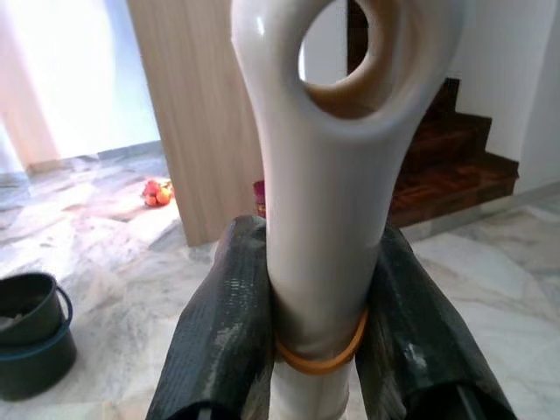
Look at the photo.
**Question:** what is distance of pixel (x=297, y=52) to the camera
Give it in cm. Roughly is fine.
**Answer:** around 7 cm

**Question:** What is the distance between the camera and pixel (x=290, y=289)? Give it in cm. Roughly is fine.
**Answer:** around 6 cm

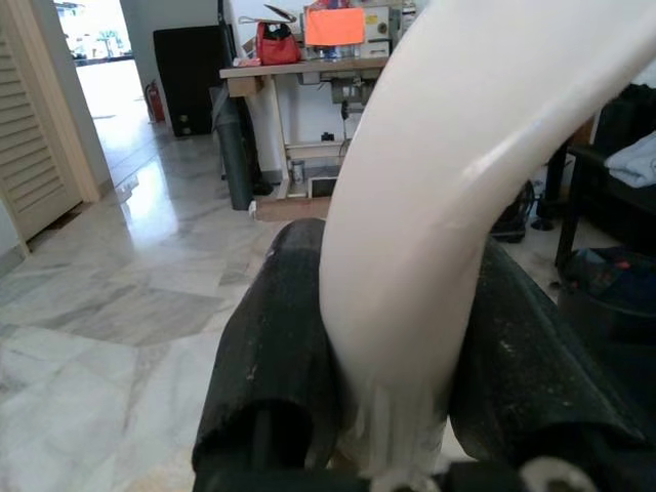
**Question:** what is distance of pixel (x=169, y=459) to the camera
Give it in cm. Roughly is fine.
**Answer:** around 96 cm

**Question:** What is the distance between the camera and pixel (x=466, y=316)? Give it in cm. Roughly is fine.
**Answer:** around 6 cm

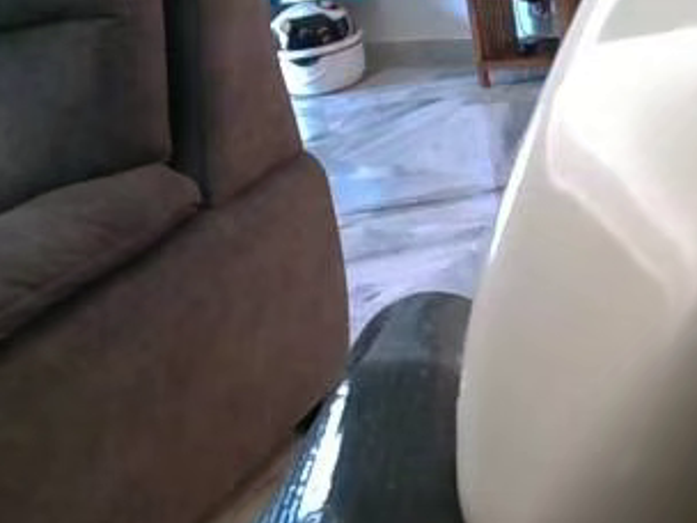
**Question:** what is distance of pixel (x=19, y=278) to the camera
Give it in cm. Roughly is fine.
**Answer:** around 99 cm

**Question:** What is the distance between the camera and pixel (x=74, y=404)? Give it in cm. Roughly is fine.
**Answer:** around 104 cm

